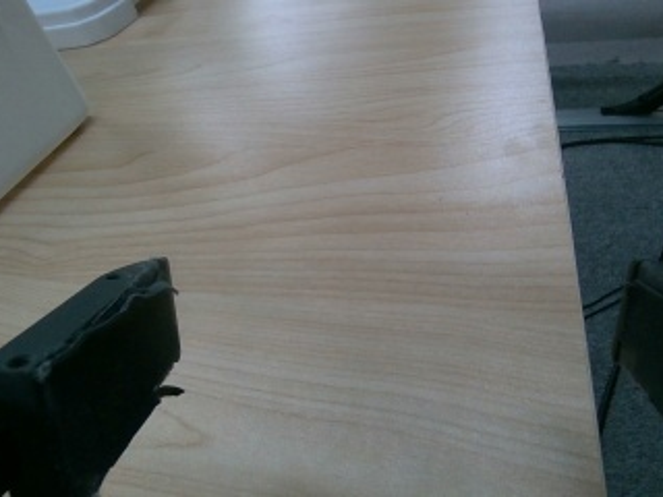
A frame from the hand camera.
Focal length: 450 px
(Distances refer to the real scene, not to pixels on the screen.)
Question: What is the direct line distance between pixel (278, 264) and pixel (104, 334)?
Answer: Around 98mm.

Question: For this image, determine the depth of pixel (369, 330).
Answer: Around 138mm.

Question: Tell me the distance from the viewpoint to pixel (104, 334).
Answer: Around 68mm.

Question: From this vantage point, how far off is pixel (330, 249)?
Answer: Around 165mm.

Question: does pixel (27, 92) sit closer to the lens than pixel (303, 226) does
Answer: No.

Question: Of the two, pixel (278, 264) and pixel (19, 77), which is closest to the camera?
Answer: Pixel (278, 264).

